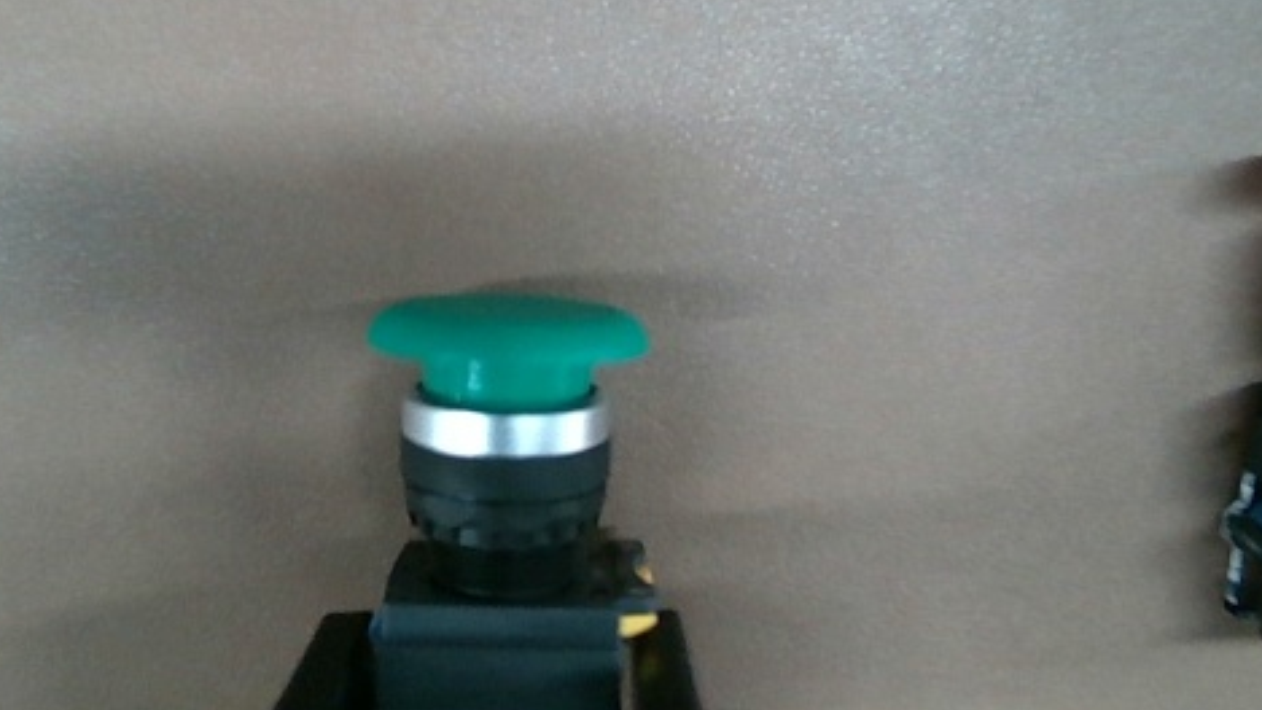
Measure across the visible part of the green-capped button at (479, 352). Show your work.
True span ≈ 3.4 cm
Edges: (386, 352), (641, 352)
Span in the image = 641 − 386 = 255 px
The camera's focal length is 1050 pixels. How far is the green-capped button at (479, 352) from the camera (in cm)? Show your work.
Distance = focal length × true span / span in the image = 1050 × 3.4 / 255 = 14.0 cm
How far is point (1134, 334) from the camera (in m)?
0.161
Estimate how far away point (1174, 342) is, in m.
0.161
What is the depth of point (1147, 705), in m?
0.170
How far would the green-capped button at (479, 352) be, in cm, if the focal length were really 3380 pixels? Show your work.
Distance = focal length × true span / span in the image = 3380 × 3.4 / 255 = 45.1 cm
